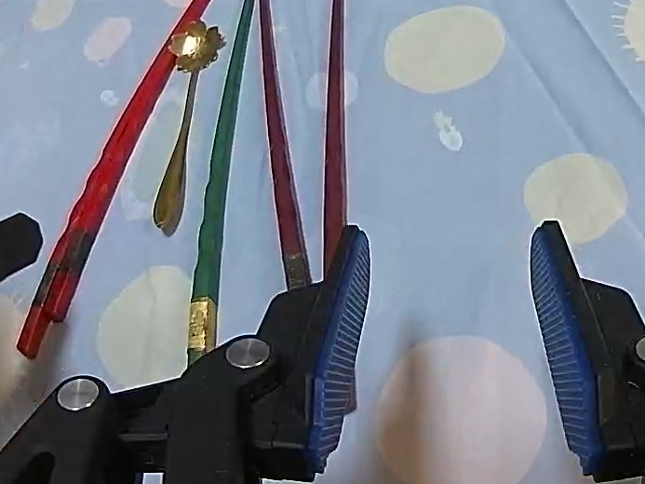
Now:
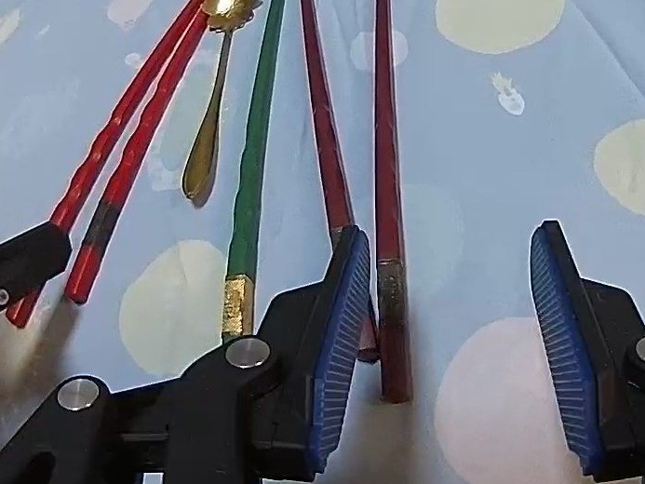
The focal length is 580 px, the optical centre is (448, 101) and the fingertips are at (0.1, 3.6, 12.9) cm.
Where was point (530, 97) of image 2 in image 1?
[467, 134]
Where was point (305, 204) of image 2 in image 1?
[262, 235]
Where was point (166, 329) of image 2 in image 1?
[139, 346]
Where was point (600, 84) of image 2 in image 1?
[534, 120]
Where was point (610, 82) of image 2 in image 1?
[543, 118]
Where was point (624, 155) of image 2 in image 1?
[552, 188]
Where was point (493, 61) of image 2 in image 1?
[436, 100]
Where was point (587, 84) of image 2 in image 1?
[522, 121]
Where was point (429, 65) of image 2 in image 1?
[377, 105]
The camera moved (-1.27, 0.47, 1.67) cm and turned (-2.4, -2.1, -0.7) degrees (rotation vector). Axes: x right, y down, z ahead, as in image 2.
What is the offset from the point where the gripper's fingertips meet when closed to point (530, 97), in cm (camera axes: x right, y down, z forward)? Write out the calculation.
Match in image 1: (467, 134)
Lens distortion: small
Without the rotation = (467, 134) rotated by (2.4, 2.1, 0.7) degrees = (488, 110)
Disparity in x = 488 - 530 = -42 px
Pixels from centre = 488 - 448 = 40 px
Depth = (focal length * move right - pixels from centre * move ahead) / disparity = (580 * (-1.27) - 40 * 1.67) / (-42) = (-736.6 - 66.8) / (-42) = -803.4 / (-42) = 19.1 cm
Right of the camera = (x - centre x) * depth / focal length = (530 - 448) * 19.1 / 580 = 2.7 cm
Down from the camera = (y - centre y) * depth / focal length = (97 - 101) * 19.1 / 580 = -0.1 cm
Offset = (right, down, depth) - fingertips = (2.7, -0.1, 19.1) - (0.1, 3.6, 12.9) = (2.6, -3.7, 6.2) cm
Is that point where the fingertips would close? no
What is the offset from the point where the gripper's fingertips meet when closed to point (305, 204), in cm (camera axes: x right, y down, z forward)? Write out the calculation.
Match in image 1: (262, 235)
Lens distortion: too large to triangulate
Depth by eye ≈ 17.7 cm
Right of the camera ≈ -4.5 cm
Down from the camera ≈ 3.3 cm
Offset = (right, down, depth) - fingertips = (-4.5, 3.3, 17.7) - (0.1, 3.6, 12.9) = (-4.6, -0.3, 4.8) cm
Is that point where the fingertips would close? no
